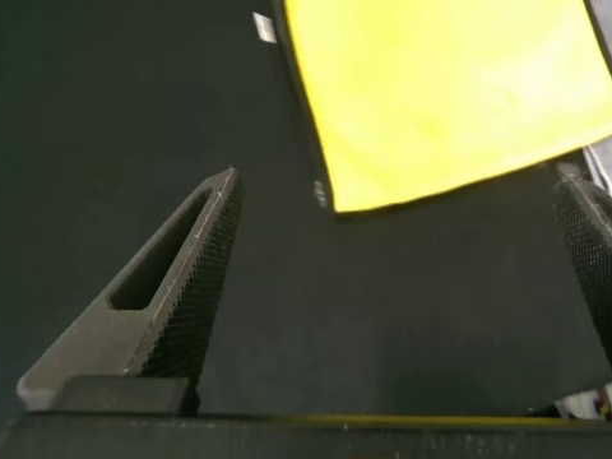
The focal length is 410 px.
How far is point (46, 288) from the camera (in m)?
0.349
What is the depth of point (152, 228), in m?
0.362
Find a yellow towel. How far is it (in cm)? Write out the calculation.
Position in the image: (451, 89)
Opposite edges: (311, 110), (596, 37)
Span in pixels = sqrt((596 - 311)^2 + (110 - 37)^2) = 294 px
Real span: about 28.6 cm
Depth = focal length * real span / span in pixels = 410 * 28.6 / 294 = 39.9 cm
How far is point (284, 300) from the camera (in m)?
0.359
